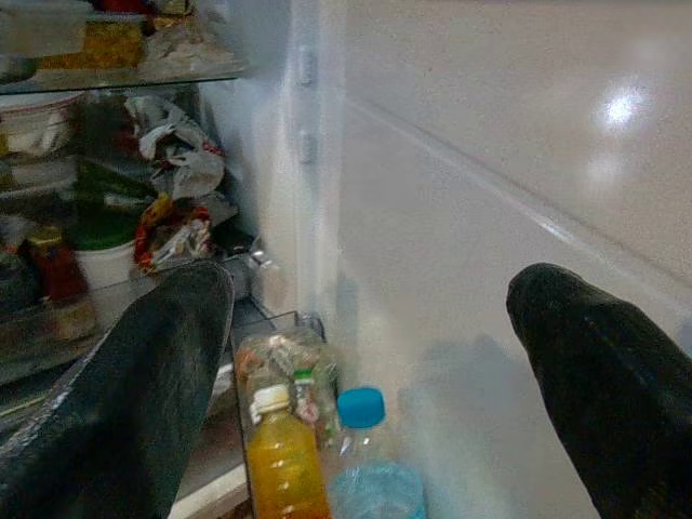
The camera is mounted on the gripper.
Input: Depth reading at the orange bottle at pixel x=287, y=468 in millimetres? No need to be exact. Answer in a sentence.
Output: The depth is 332 mm.
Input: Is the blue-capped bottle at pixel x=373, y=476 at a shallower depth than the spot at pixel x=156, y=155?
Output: yep
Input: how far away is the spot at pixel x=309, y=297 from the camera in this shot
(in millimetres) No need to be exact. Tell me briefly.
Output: 589 mm, roughly.
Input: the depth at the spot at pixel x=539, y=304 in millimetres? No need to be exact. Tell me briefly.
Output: Roughly 88 mm from the viewpoint.
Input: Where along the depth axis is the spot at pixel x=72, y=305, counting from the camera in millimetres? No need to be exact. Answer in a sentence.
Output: It's roughly 588 mm from the lens.
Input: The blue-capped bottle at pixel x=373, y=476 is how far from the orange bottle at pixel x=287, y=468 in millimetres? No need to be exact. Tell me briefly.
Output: About 71 mm, straight-line.
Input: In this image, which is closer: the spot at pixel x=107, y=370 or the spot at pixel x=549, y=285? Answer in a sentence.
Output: The spot at pixel x=107, y=370 sits closer.
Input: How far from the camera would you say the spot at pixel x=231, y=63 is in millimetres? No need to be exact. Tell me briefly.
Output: Looks like 541 mm.
